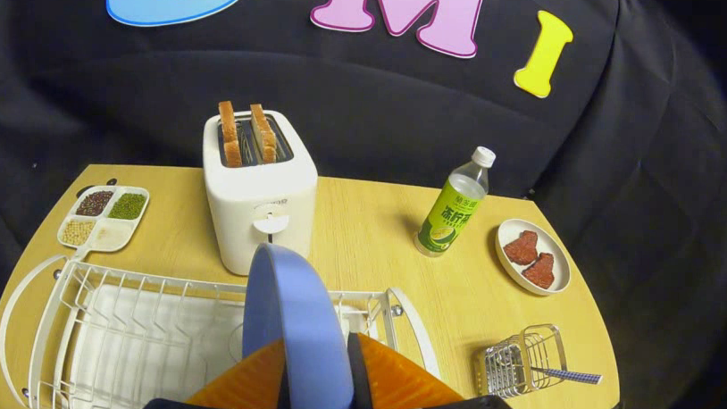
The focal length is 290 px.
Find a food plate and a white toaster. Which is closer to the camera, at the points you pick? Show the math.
Food plate: at (513, 227), depth ~ 54.3 cm
White toaster: at (263, 193), depth ~ 28.3 cm
Comparison: 28.3 < 54.3
Closer: white toaster
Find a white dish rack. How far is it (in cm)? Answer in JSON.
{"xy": [136, 343], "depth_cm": 26.0}
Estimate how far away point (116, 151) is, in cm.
51.1
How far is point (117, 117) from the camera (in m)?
0.45
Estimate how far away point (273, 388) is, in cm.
8.7
